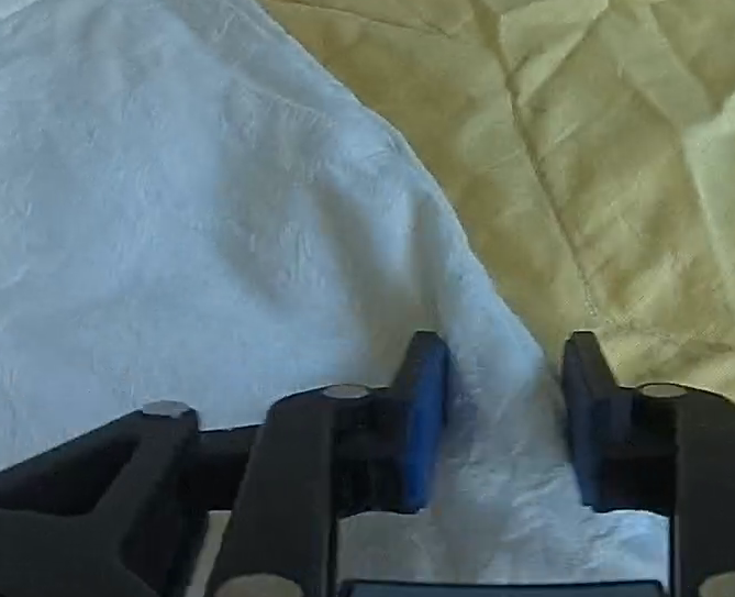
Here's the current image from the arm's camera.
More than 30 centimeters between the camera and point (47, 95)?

No.

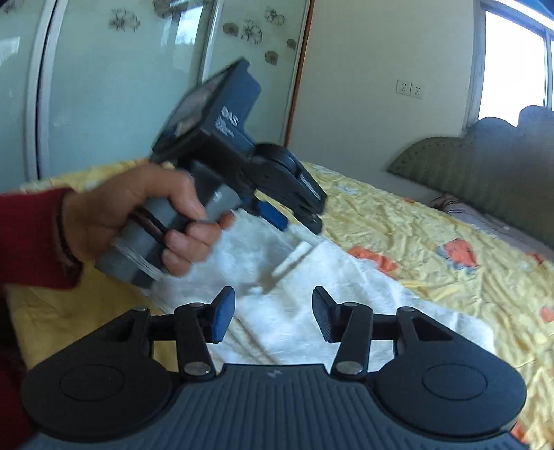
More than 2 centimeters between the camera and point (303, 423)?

Yes.

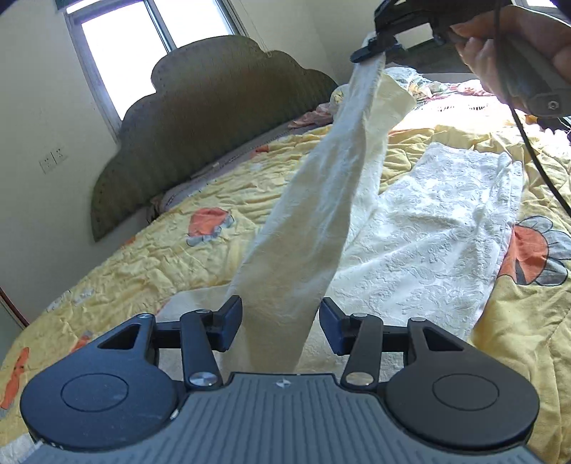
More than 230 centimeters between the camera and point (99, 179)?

No.

